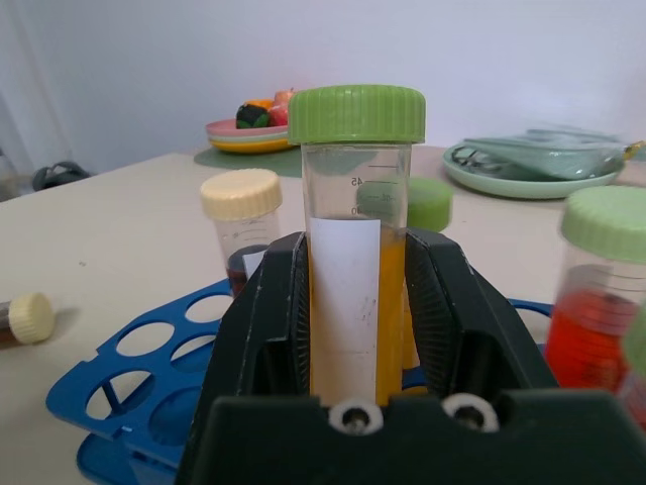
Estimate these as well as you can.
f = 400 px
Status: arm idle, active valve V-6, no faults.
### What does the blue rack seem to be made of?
Plastic

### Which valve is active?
V-6

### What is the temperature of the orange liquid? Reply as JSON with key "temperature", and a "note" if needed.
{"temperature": null, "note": "can't tell from a photo"}

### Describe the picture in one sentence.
A black gripper holds a clear, green-capped tube of orange liquid above a table with a blue rack, other capped tubes and some dishes in the background.

### Verify: the surface at [589, 211] has smaller depth from the camera than the yellow tube at [355, 253]. (Y/N)
N

